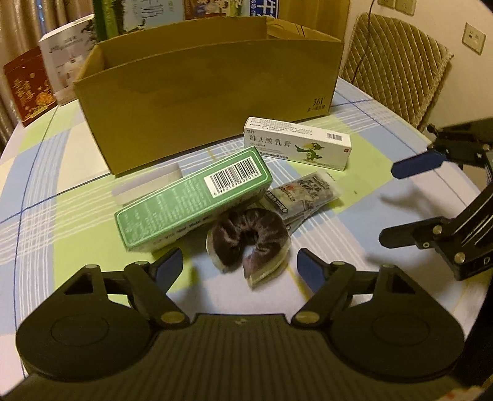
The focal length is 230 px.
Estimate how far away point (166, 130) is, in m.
0.237
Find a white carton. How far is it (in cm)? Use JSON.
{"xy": [65, 64], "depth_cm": 32.4}
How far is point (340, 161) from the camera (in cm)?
24.9
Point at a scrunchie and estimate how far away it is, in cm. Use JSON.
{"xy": [259, 227], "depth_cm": 16.6}
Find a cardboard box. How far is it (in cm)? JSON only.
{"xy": [160, 92], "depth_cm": 20.1}
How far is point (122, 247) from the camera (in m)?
0.191
